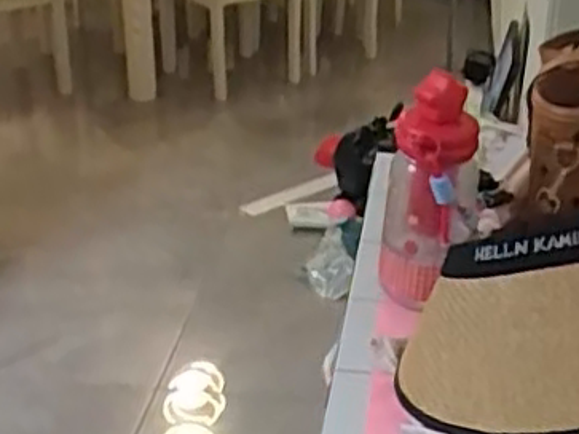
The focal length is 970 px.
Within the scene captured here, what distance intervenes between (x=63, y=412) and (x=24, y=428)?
0.09m

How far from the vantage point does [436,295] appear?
742mm

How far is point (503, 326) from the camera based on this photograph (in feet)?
2.17

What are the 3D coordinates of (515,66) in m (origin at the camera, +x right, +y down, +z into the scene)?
(0.663, -0.442, 2.762)

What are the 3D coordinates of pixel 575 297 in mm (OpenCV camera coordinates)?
(195, 55, 643)

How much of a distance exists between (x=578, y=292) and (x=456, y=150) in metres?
0.18

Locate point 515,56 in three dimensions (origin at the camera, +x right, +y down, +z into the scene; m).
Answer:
(0.659, -0.467, 2.745)

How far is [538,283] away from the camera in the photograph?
660 mm

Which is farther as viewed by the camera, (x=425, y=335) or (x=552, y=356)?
(x=425, y=335)

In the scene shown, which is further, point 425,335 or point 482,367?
point 425,335

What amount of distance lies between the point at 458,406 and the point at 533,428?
0.06 metres

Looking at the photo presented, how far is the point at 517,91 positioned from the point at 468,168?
2.14m

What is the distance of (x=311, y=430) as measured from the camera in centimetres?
229.8

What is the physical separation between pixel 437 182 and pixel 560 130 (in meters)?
0.12

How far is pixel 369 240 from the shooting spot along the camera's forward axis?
3.340 ft

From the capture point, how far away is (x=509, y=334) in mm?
655

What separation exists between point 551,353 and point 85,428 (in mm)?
1810

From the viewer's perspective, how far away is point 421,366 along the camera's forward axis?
70.3cm

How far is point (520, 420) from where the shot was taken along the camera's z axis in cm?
61.7

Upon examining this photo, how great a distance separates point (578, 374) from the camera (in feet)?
2.01
